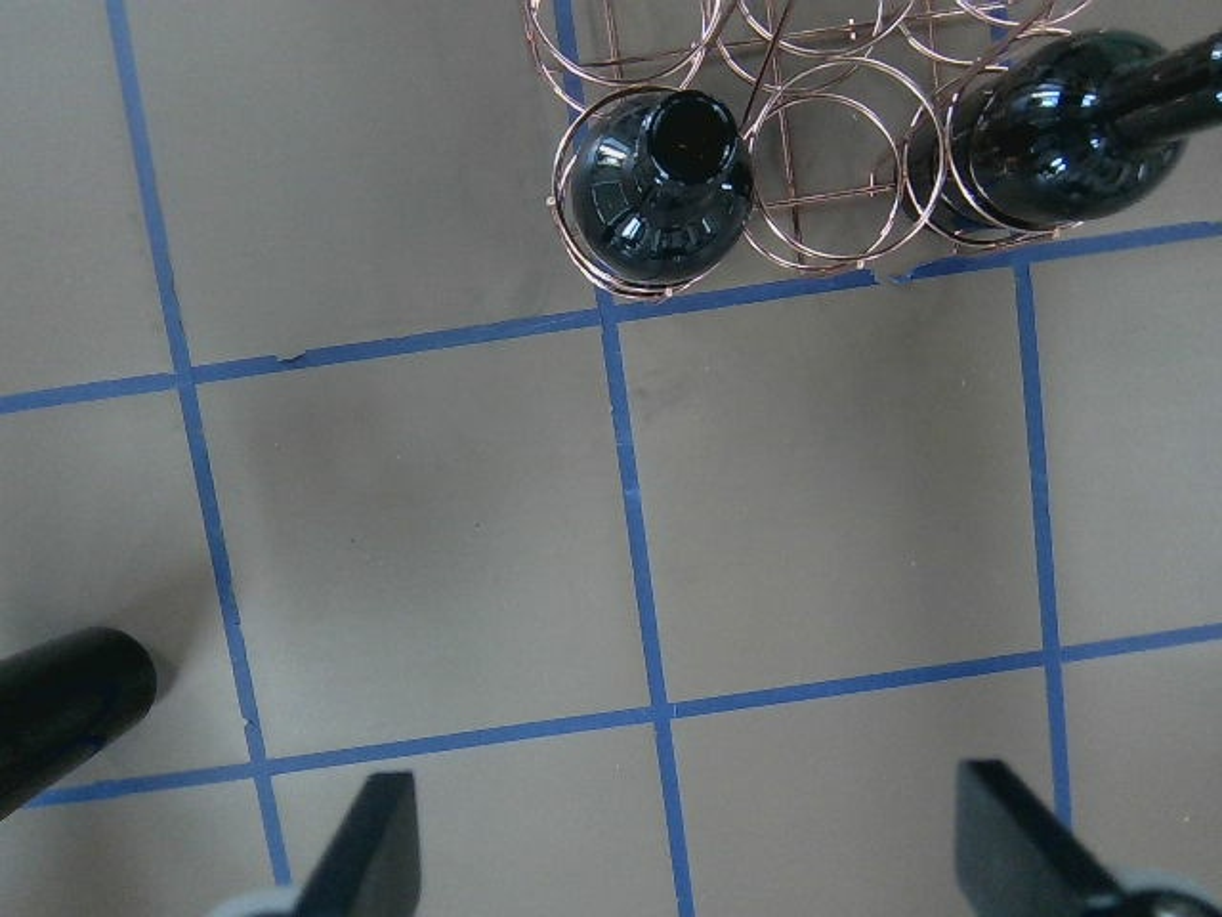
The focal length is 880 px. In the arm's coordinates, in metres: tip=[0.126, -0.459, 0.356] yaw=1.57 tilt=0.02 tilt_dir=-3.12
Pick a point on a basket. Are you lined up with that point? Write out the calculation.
Basket: at (820, 115)
Where the gripper would land: (638, 513)
Gap right in the image ≈ 0.105 m
Gap up in the image ≈ 0.224 m
Image right, in the arm's axes = (cos(yaw), sin(yaw)) = (cos(1.57), sin(1.57)) = (0.001, 1.000)
Image up, in the arm's axes = (-sin(yaw), cos(yaw)) = (-1.000, 0.001)
Move = gap right × image right + gap up × image up = 0.105 × (0.001, 1.000) + 0.224 × (-1.000, 0.001) = (-0.224, 0.105) m
New position = tip + move = (0.126, -0.459) + (-0.224, 0.105) = (-0.098, -0.354) m
Length of the move = √((-0.224)² + 0.105²) = 0.247 m
Lined up (within 0.02 m)? 0.247 ≥ 0.02, so no
